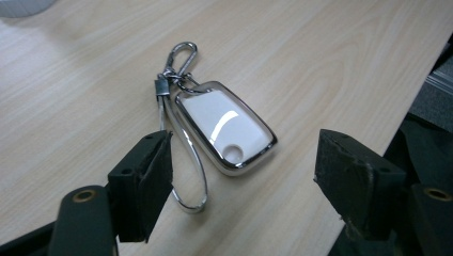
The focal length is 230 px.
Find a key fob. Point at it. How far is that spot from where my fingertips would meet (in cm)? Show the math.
Where the fingertips would meet: at (246, 143), depth ≈ 11.4 cm
Key fob: at (236, 139), depth ≈ 14.6 cm
Ahead = object depth − fingertip depth = 14.6 − 11.4 = 3.2 cm
Right of the fingertips ≈ -0.3 cm
Down from the fingertips ≈ -0.1 cm
Total distance = √(ahead² + right² + down²) = √(3.2² + (-0.3)² + (-0.1)²) = 3.2 cm
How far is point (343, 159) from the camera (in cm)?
7.9
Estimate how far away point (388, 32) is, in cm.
22.7
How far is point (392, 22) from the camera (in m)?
0.23
